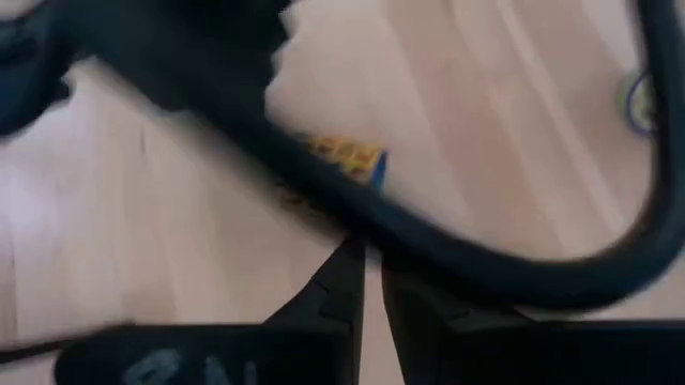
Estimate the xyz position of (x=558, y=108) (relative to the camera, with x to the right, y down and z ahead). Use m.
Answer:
(0.159, -0.060, 0.253)

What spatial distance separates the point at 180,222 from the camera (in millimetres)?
285

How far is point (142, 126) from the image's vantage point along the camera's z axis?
1.023ft

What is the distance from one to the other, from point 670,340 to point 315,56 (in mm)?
299

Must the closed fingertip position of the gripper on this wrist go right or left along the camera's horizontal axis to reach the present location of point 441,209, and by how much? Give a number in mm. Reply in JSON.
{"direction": "right", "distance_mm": 62}

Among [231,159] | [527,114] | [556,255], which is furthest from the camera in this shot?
[231,159]

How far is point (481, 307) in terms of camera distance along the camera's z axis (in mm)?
61

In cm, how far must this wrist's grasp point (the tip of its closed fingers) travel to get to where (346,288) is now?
4.2

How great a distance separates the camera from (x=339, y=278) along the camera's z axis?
7.2cm

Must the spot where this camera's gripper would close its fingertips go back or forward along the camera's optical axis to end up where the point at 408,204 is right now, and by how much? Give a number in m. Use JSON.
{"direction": "forward", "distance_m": 0.147}

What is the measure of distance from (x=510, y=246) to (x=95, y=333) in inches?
12.72

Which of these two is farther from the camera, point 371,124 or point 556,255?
point 371,124

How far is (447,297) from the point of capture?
6.5 centimetres

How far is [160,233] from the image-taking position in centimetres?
28.7

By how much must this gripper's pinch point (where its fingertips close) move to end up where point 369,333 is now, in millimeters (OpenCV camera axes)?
(9, 83, 134)

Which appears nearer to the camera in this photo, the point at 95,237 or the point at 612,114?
the point at 612,114

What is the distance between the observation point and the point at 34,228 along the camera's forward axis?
1.014 feet

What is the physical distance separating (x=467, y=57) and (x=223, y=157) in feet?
0.71

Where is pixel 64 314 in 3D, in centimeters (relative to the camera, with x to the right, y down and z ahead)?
(-23.4, 10.5, 28.6)

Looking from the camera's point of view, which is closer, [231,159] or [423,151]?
[423,151]

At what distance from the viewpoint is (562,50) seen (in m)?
0.26

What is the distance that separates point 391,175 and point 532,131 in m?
0.11

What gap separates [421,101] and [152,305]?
0.27 m

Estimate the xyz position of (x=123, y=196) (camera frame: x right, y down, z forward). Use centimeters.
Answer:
(-19.2, 0.5, 30.0)

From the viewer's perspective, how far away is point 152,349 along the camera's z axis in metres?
0.03

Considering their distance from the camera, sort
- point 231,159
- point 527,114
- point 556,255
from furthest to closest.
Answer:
1. point 231,159
2. point 527,114
3. point 556,255
